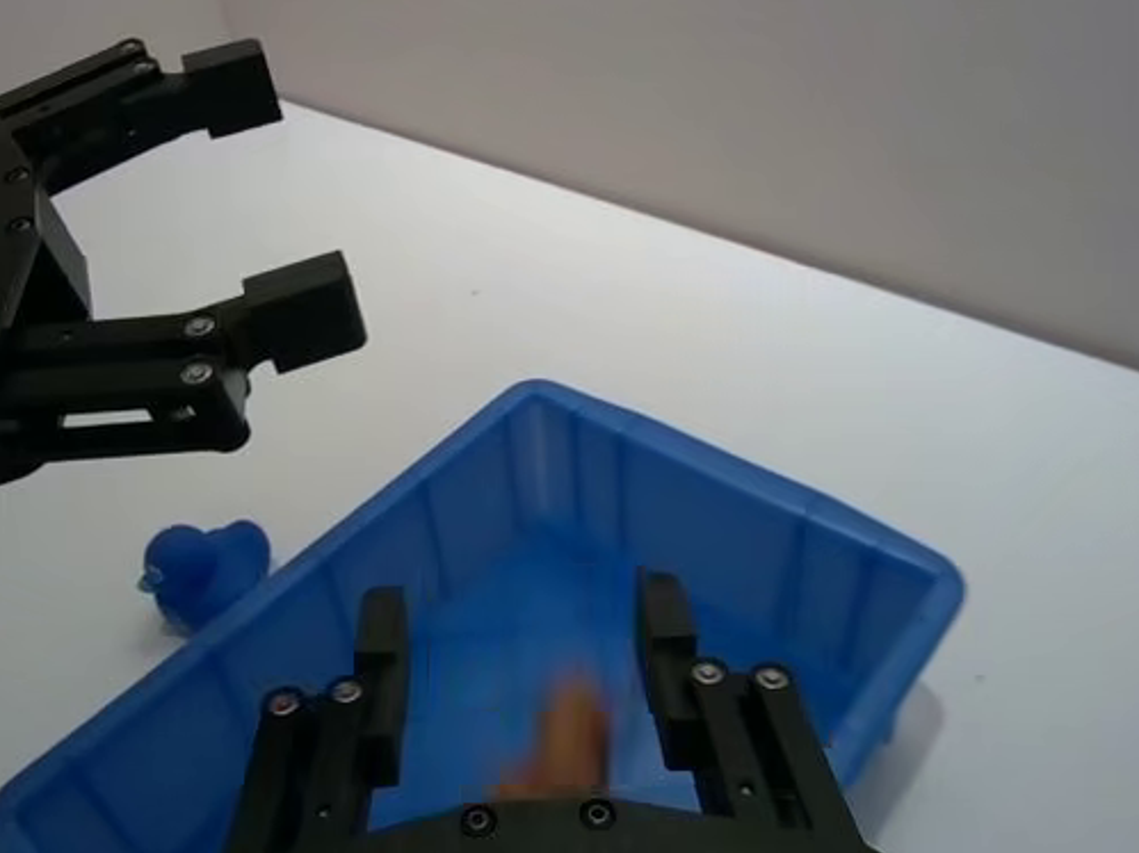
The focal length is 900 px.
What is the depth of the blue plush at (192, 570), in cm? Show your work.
Actual size ≈ 4.9 cm
Edge pixels: (155, 600), (254, 522)
Size in the image = √((254 - 155)² + (600 - 522)²) = 126 px
Depth = focal length · actual size / size in the image = 900 · 4.9 / 126 = 35.0 cm
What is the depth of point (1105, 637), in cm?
33.0
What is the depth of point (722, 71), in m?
0.52
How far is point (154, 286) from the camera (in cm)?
58.5
